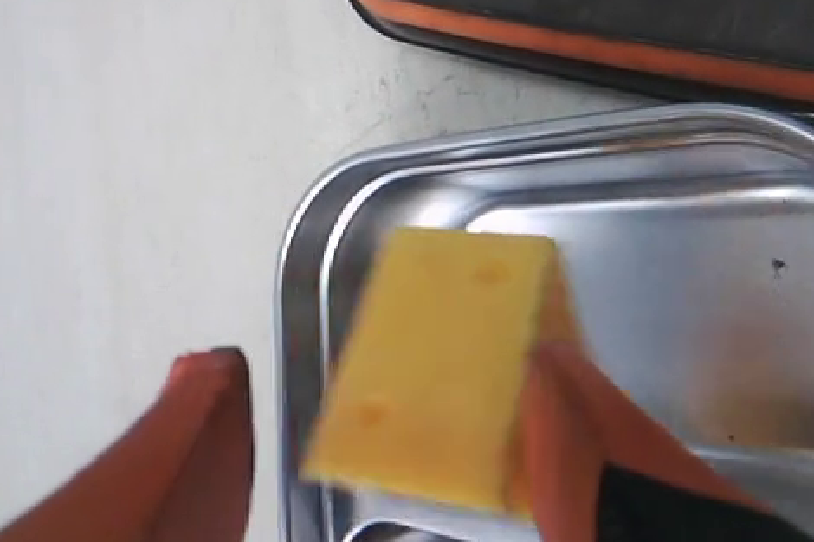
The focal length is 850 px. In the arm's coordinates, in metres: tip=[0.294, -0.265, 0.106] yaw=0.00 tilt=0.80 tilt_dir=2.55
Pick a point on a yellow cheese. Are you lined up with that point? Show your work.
Yellow cheese: pixel (440, 361)
Where the gripper would land if it went straight down: (418, 404)
Offset right in the picture ~ -0.001 m
Offset up in the picture ~ 0.005 m
Picture right, in the arm's axes = (cos(yaw), sin(yaw)) = (cos(0.00), sin(0.00)) = (1.000, 0.000)
Picture up, in the arm's axes = (-sin(yaw), cos(yaw)) = (0.000, 1.000)
Move = offset right * picture right + offset up * picture up = -0.001 * (1.000, 0.000) + 0.005 * (0.000, 1.000) = (-0.001, 0.005) m
Goal = tip + move = (0.294, -0.265) + (-0.001, 0.005) = (0.293, -0.260) m
Distance to move = sqrt((-0.001)**2 + 0.005**2) = 0.005 m
Lined up (within 0.02 m)? 0.005 < 0.02, so yes
